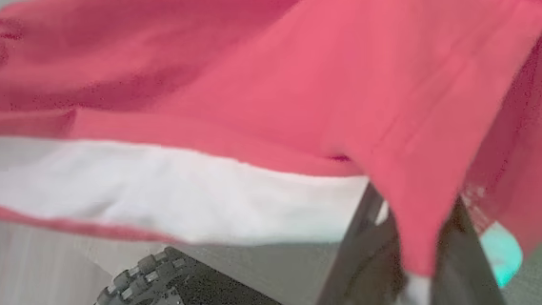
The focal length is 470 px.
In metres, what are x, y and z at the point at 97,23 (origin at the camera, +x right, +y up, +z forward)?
(-0.085, 0.066, 0.266)

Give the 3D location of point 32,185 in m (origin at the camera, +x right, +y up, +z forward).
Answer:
(-0.100, -0.014, 0.237)

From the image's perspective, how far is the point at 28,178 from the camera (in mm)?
240

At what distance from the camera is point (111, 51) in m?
0.267

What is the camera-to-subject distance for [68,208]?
8.78 inches

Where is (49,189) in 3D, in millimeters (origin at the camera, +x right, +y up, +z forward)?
(-91, -15, 232)

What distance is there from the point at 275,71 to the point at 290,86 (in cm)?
1.4

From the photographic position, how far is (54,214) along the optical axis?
0.740 ft

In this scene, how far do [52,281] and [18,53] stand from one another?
1.136 m

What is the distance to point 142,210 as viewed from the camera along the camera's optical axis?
0.201 m

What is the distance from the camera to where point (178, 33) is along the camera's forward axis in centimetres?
26.0

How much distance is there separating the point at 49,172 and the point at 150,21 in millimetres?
87

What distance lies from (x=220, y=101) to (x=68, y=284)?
1132 mm

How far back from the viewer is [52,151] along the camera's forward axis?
241mm

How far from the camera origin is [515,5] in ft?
0.517

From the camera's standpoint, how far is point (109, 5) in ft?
0.864
